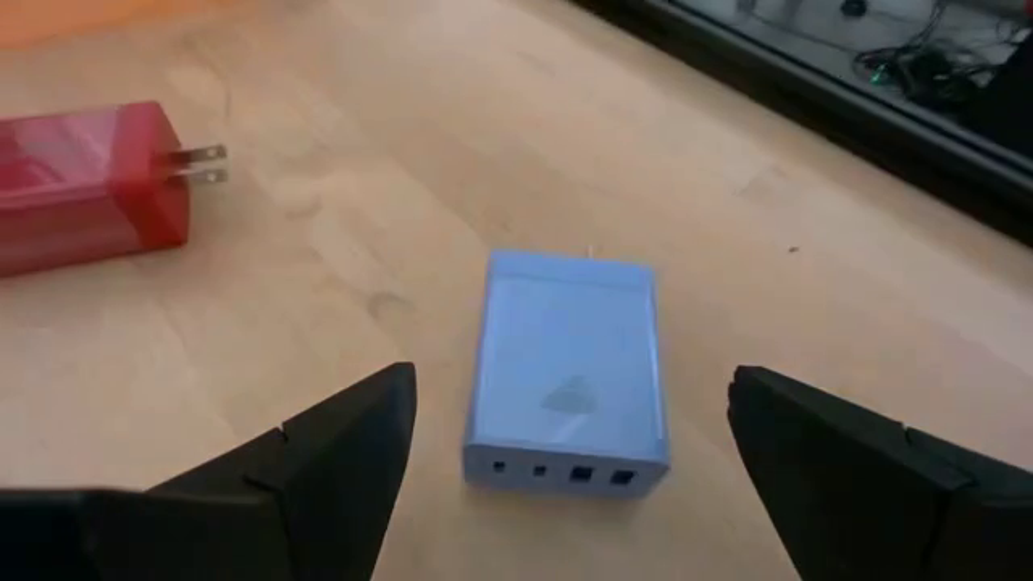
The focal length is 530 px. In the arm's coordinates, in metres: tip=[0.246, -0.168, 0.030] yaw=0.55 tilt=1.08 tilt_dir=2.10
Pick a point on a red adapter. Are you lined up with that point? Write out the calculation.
Red adapter: at (99, 175)
Going straight down, the gripper lands at: (561, 418)
Offset right in the picture ≈ -0.137 m
Offset up in the picture ≈ 0.073 m
Picture right, in the arm's axes = (cos(yaw), sin(yaw)) = (cos(0.55), sin(0.55)) = (0.853, 0.523)
Picture up, in the arm's axes = (-sin(yaw), cos(yaw)) = (-0.523, 0.853)
Move = offset right × picture right + offset up × picture up = -0.137 × (0.853, 0.523) + 0.073 × (-0.523, 0.853) = (-0.155, -0.009) m
Goal = tip + move = (0.246, -0.168) + (-0.155, -0.009) = (0.091, -0.177) m
Length of the move = √((-0.155)² + (-0.009)²) = 0.155 m
Lined up (within 0.02 m)? 0.155 ≥ 0.02, so no
